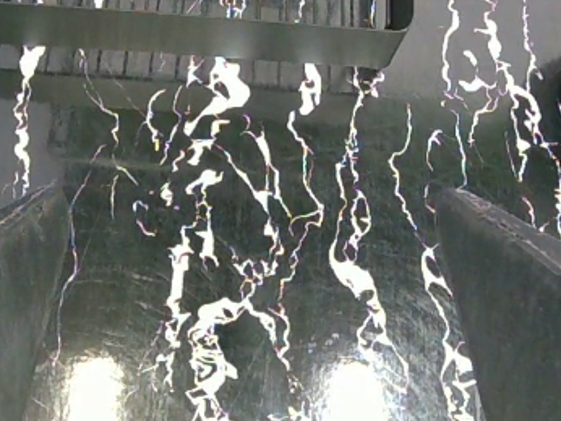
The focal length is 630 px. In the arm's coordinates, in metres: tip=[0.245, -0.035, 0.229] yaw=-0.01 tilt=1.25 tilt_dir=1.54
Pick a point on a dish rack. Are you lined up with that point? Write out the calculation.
Dish rack: at (166, 31)
Going straight down, the gripper lands at: (231, 309)
Error right in the image ≈ -0.042 m
Error up in the image ≈ 0.148 m
Image right, in the arm's axes = (cos(yaw), sin(yaw)) = (cos(-0.01), sin(-0.01)) = (1.000, -0.010)
Image up, in the arm's axes = (-sin(yaw), cos(yaw)) = (0.010, 1.000)
Move = error right × image right + error up × image up = -0.042 × (1.000, -0.010) + 0.148 × (0.010, 1.000) = (-0.041, 0.148) m
New position = tip + move = (0.245, -0.035) + (-0.041, 0.148) = (0.204, 0.113) m
Distance to move = √((-0.041)² + 0.148²) = 0.154 m
Lined up (within 0.02 m)? 0.154 ≥ 0.02, so no
